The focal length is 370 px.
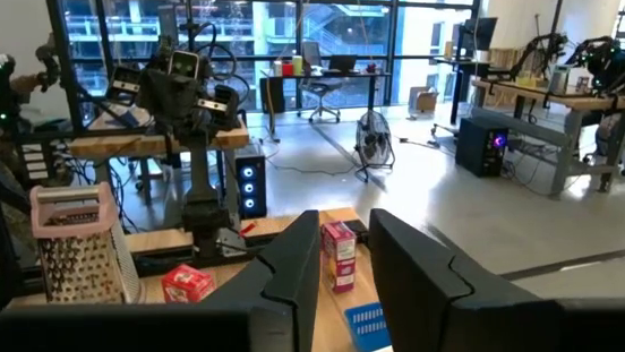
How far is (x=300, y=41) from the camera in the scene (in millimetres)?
4458

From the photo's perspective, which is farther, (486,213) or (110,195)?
(486,213)

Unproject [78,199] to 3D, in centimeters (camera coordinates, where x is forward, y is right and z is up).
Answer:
(61.4, -38.9, -3.9)

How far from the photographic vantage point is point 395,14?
4.562m

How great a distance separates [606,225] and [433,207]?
117.7cm

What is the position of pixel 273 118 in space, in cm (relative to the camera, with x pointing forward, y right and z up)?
(466.9, -49.1, 73.3)

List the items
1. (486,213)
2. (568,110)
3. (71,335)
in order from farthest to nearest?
(568,110) → (486,213) → (71,335)

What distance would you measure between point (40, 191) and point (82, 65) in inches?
142.33

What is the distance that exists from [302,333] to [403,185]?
10.913 ft

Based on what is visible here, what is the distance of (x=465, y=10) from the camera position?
4724 millimetres

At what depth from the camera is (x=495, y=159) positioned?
3.414 metres

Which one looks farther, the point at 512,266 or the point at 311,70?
the point at 311,70

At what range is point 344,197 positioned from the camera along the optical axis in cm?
305.5

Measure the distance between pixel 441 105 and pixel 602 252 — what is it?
10.568ft

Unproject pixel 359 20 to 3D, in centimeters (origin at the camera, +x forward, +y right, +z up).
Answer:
(450.9, 58.5, 192.1)

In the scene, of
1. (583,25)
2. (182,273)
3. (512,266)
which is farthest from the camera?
(583,25)

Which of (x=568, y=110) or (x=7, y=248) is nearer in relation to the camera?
(x=7, y=248)

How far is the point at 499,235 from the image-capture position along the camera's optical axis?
2.452m

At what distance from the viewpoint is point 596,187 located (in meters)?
3.183

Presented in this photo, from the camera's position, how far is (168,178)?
3.061m

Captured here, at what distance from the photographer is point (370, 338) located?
0.614 metres

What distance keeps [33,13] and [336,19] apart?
3.045 metres

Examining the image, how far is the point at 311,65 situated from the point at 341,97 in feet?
2.249
